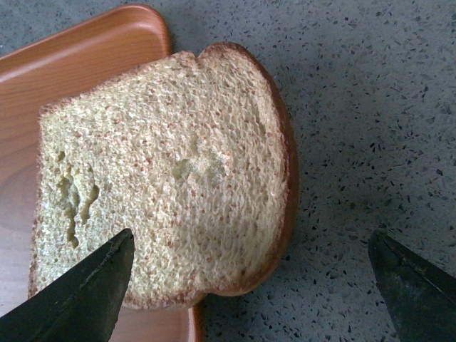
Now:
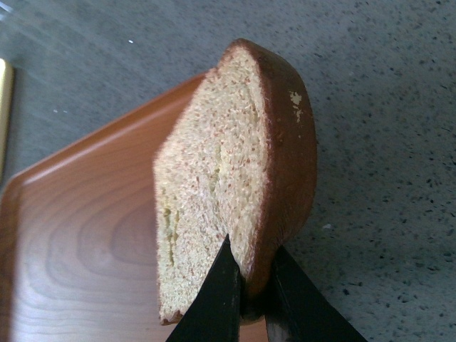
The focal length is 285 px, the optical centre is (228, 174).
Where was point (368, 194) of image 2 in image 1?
[307, 158]
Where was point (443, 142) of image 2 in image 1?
[392, 105]
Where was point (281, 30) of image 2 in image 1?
out of view
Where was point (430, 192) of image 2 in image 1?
[373, 160]
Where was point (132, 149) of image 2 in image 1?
[35, 89]
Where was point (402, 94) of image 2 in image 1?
[355, 48]
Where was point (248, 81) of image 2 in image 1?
moved
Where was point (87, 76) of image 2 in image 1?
out of view
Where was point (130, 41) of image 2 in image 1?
out of view
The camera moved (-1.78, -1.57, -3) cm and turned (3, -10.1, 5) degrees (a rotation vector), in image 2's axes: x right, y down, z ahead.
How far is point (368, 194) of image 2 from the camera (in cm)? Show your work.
Same point in image 1: (307, 158)
Lens distortion: small
Corrected for the turn = (307, 158) rotated by (-3, 10.1, -5) degrees = (363, 163)
Parallax in y = 163 - 194 = -31 px
Pixels from centre = 163 - 174 = -11 px
Depth = (focal length · move down - pixels from centre · move ahead) / parallax = (285 · (-1.57) - (-11) · (-3)) / (-31) = (-447.45 - 33) / (-31) = -480.45 / (-31) = 15.5 cm
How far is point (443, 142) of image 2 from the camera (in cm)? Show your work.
Same point in image 1: (392, 105)
Lens distortion: small
Corrected for the turn = (392, 105) rotated by (-3, 10.1, -5) degrees = (457, 95)
Parallax in y = 95 - 142 = -47 px
Pixels from centre = 95 - 174 = -79 px
Depth = (focal length · move down - pixels from centre · move ahead) / parallax = (285 · (-1.57) - (-79) · (-3)) / (-47) = (-447.45 - 237) / (-47) = -684.45 / (-47) = 14.6 cm
